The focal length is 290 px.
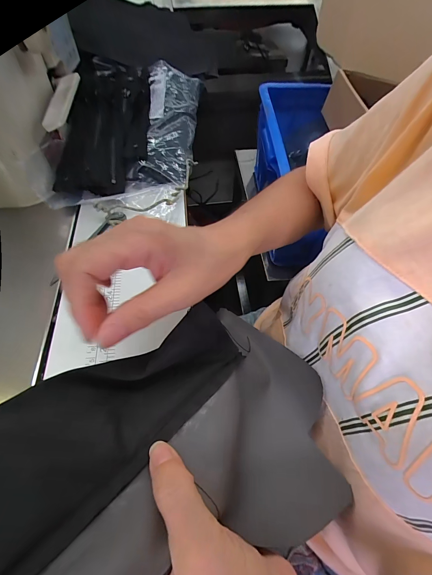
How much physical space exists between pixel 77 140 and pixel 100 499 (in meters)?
0.386

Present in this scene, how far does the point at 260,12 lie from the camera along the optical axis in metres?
0.764

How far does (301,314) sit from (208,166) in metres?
1.047

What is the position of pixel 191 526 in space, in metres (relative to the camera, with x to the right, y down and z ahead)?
(-0.011, 0.106, 0.129)

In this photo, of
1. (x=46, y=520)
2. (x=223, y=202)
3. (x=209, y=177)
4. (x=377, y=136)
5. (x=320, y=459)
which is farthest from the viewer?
(x=209, y=177)

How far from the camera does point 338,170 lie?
0.907 feet

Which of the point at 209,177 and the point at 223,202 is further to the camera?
the point at 209,177

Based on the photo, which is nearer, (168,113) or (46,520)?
(46,520)

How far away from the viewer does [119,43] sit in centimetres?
44.4

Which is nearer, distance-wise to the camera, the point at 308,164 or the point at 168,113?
the point at 308,164

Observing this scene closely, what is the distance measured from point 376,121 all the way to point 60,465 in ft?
1.059

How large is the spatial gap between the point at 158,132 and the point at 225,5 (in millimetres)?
616

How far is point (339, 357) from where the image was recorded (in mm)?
192

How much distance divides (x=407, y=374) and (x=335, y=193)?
194mm

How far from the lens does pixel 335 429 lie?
0.206m

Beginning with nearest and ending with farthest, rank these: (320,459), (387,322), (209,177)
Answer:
(387,322) → (320,459) → (209,177)

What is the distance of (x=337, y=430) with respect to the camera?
20.4 centimetres

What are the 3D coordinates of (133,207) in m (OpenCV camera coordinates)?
(-0.090, -0.087, 0.315)

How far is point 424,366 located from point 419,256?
59 millimetres

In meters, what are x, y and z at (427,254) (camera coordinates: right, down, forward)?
(0.116, -0.018, 0.159)

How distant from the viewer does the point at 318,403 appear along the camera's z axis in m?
0.218

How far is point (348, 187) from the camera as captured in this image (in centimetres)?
26.9

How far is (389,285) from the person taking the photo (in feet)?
0.560
